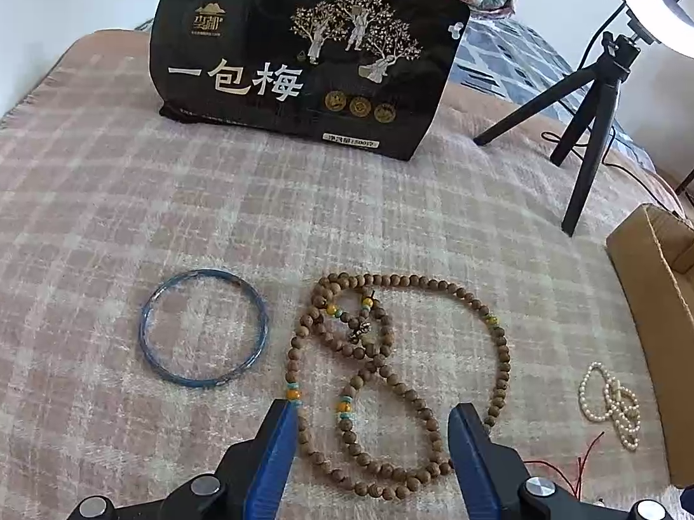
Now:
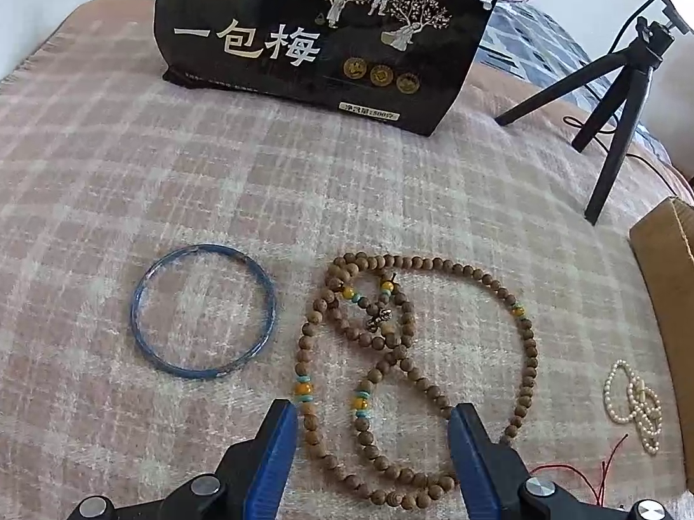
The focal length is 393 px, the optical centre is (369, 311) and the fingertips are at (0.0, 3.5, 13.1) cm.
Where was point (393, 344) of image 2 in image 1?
[373, 353]
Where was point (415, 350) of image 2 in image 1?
[394, 358]
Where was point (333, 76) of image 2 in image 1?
[316, 109]
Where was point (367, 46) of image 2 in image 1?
[346, 80]
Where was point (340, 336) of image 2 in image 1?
[325, 348]
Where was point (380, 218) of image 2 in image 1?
[361, 240]
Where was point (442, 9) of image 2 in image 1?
[414, 41]
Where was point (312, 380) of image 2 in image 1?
[301, 386]
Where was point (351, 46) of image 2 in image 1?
[331, 80]
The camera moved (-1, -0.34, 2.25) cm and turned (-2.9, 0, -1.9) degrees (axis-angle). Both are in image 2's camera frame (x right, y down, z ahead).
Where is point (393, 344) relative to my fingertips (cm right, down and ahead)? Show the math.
Same point in image 1: (373, 353)
Lens distortion: small
With the camera's turn undone = (373, 353) rotated by (2.9, 0, 1.9) degrees = (372, 333)
Shift in x = 372 - 393 = -21 px
Pixels from centre = 372 - 369 = 3 px
Depth = (focal length × move right - pixels from centre × move ahead) / shift = (393 × (-1) - 3 × 2.25) / (-21) = (-393 - 6.75) / (-21) = -399.75 / (-21) = 19.0 cm
Right of the camera = (x - centre x) × depth / focal length = (393 - 369) × 19.0 / 393 = 1.2 cm
Down from the camera = (y - centre y) × depth / focal length = (344 - 311) × 19.0 / 393 = 1.6 cm
From the fingertips = (right, down, depth) - fingertips = (1.2, 1.6, 19.0) - (0.0, 3.5, 13.1) = (1.2, -1.9, 5.9) cm
Between the fingers? no
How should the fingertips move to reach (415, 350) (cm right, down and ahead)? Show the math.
Same point in image 1: (394, 358)
Lens distortion: small
With the camera's turn undone = (394, 358) rotated by (2.9, 0, 1.9) degrees = (393, 339)
Shift in x = 393 - 415 = -22 px
Pixels from centre = 393 - 369 = 24 px
Depth = (focal length × move right - pixels from centre × move ahead) / shift = (393 × (-1) - 24 × 2.25) / (-22) = (-393 - 54) / (-22) = -447 / (-22) = 20.3 cm
Right of the camera = (x - centre x) × depth / focal length = (415 - 369) × 20.3 / 393 = 2.4 cm
Down from the camera = (y - centre y) × depth / focal length = (350 - 311) × 20.3 / 393 = 2.0 cm
From the fingertips = (right, down, depth) - fingertips = (2.4, 2.0, 20.3) - (0.0, 3.5, 13.1) = (2.4, -1.5, 7.2) cm
Between the fingers? no
